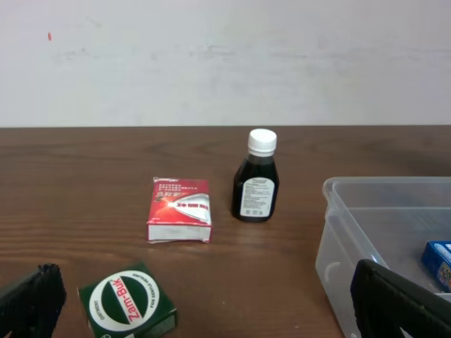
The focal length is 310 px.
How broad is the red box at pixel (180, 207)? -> Probably around 2.6 in.
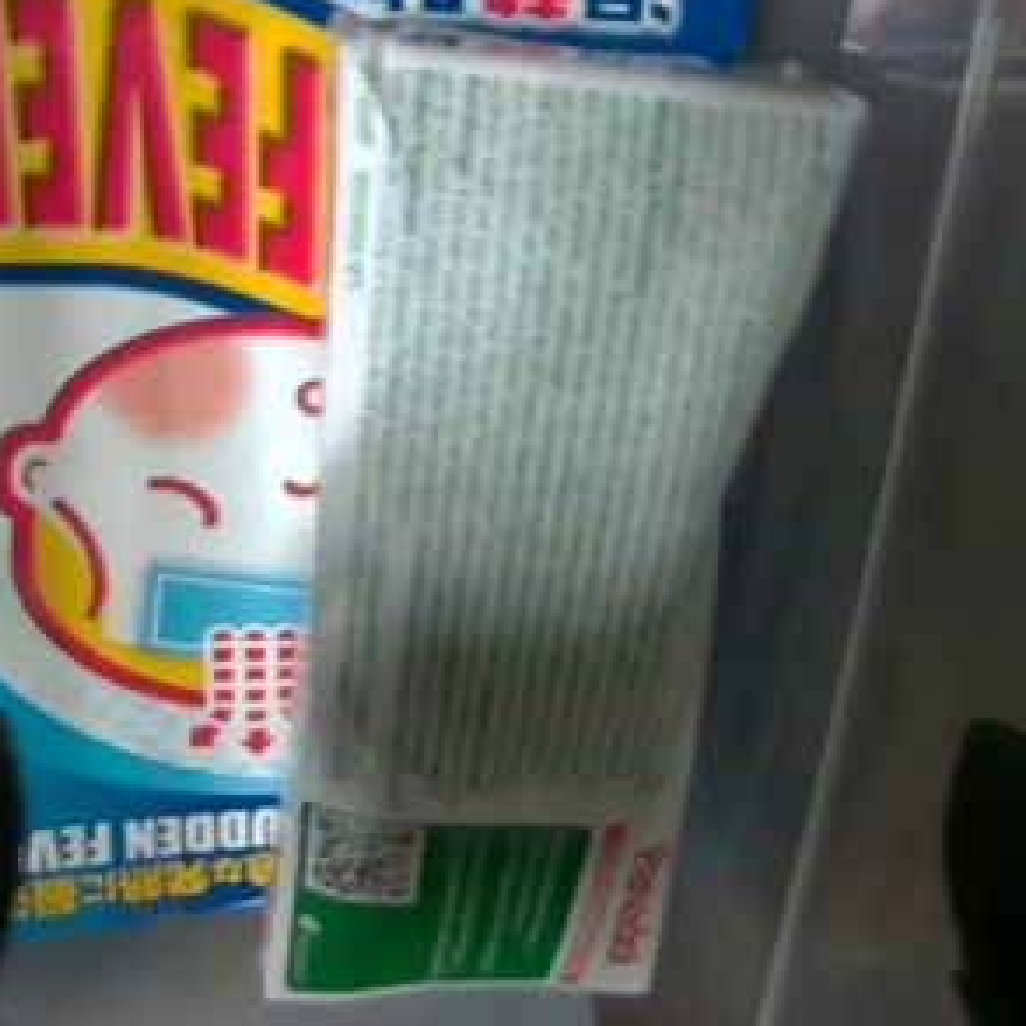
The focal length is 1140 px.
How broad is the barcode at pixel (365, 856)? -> Probably around 0.5 in.
